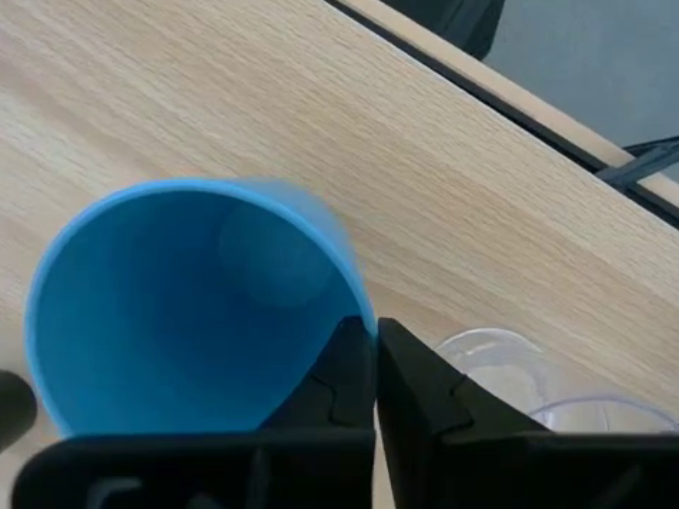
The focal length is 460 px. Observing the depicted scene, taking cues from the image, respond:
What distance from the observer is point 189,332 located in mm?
151

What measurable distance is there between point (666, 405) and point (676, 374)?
1.5 cm

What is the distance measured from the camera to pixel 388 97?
0.651ft

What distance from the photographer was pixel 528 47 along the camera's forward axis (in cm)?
111.4

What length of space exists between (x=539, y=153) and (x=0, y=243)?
0.792ft

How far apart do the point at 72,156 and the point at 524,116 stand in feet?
0.937

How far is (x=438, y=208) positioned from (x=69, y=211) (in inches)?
6.44

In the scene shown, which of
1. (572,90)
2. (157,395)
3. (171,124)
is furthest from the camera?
(572,90)

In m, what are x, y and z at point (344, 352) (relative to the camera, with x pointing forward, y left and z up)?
(0.086, -0.001, -0.018)

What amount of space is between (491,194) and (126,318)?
152 millimetres

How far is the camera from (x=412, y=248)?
0.672ft

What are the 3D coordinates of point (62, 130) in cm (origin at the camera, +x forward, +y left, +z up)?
(20.1, 12.1, 5.4)

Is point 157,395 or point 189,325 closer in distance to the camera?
point 157,395

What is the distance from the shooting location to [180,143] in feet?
0.661

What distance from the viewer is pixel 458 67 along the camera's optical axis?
1.078 feet

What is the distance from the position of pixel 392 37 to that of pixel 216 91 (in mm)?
180

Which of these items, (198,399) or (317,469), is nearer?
(317,469)

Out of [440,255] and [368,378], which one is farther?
[440,255]

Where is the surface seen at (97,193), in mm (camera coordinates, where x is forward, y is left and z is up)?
(203, 107, 27)

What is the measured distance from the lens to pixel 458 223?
8.01 inches

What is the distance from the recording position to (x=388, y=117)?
0.199 metres

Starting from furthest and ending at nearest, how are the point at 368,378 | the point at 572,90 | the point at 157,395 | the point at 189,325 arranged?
the point at 572,90 > the point at 189,325 > the point at 157,395 > the point at 368,378

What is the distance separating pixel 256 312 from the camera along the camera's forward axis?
0.179m
